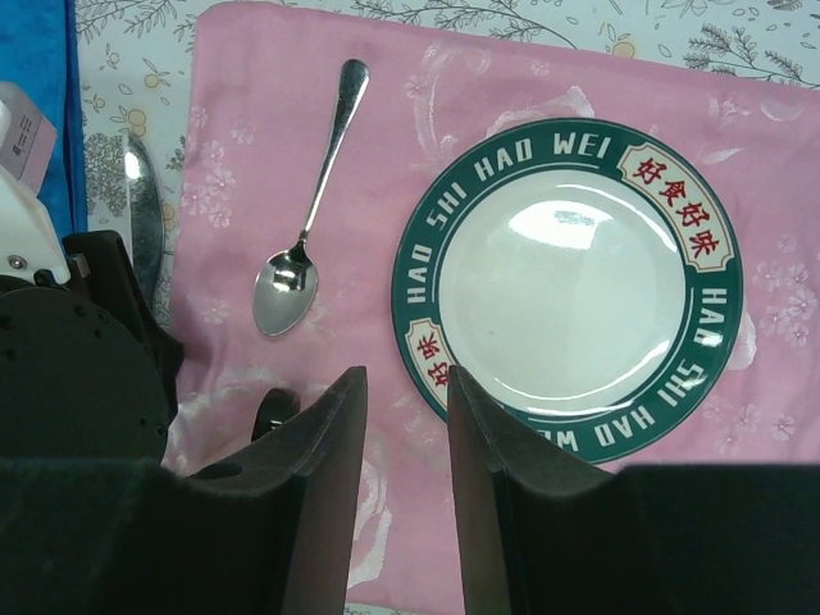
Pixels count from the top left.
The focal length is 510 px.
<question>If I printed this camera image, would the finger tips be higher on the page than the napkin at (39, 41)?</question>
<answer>Nope.</answer>
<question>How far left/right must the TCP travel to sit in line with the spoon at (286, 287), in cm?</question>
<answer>7.3 cm to the left, more or less.</answer>
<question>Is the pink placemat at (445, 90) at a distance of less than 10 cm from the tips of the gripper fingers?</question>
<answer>Nope.</answer>
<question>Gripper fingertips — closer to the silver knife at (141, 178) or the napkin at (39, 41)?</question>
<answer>The silver knife is closer.</answer>
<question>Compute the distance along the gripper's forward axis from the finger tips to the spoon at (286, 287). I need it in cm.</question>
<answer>Still 12.3 cm.</answer>
